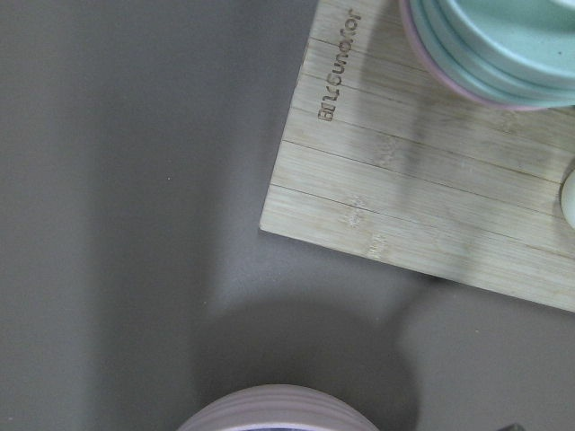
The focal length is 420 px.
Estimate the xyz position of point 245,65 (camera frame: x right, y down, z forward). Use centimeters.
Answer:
(-2.9, -10.3, 28.6)

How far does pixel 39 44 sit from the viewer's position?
283 millimetres

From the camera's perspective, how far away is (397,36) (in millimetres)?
267

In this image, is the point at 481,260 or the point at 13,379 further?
the point at 13,379

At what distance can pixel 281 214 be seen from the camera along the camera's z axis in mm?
290

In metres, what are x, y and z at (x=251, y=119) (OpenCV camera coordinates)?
(-0.026, -0.066, 0.292)

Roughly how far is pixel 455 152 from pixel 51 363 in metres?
0.343

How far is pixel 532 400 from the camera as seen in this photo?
0.335m

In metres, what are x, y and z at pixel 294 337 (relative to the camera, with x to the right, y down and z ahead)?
(0.004, 0.096, 0.324)

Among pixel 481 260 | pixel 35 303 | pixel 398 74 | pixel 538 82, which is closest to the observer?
pixel 538 82

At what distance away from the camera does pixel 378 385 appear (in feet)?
1.089

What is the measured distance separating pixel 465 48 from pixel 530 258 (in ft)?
0.597

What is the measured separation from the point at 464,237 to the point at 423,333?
0.278ft

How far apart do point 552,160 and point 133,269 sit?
12.17 inches

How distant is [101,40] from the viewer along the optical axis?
28.2 cm

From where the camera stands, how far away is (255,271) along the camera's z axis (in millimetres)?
314

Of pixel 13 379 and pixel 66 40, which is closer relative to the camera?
pixel 66 40

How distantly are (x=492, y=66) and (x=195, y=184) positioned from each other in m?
0.202

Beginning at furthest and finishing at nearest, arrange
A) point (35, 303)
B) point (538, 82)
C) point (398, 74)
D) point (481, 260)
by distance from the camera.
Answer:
1. point (35, 303)
2. point (481, 260)
3. point (398, 74)
4. point (538, 82)

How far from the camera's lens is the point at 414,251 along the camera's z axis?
11.61 inches

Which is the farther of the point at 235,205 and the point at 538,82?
the point at 235,205

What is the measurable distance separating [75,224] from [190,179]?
93mm

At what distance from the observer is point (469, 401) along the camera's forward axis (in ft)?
1.100
